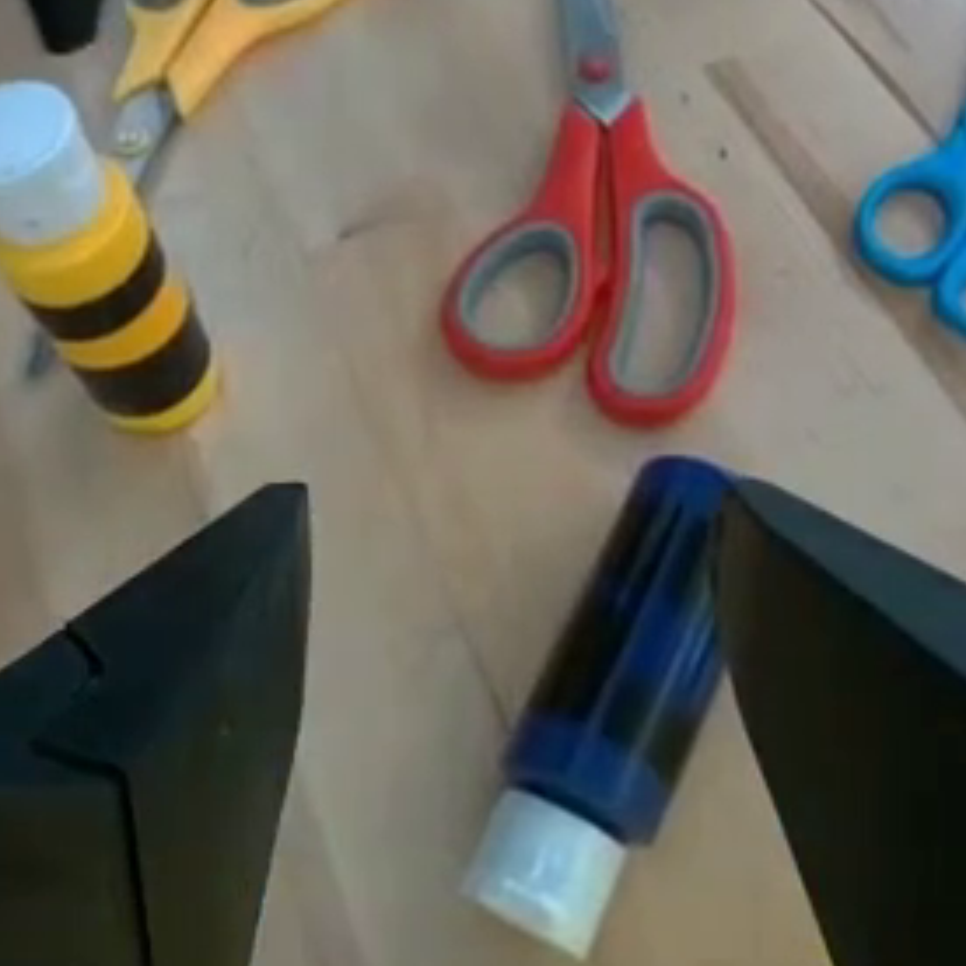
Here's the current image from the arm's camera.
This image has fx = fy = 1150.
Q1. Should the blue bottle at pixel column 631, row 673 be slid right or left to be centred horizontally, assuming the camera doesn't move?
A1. left

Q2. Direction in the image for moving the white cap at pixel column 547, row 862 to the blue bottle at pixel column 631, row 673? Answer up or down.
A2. up

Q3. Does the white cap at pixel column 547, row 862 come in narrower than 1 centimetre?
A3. No

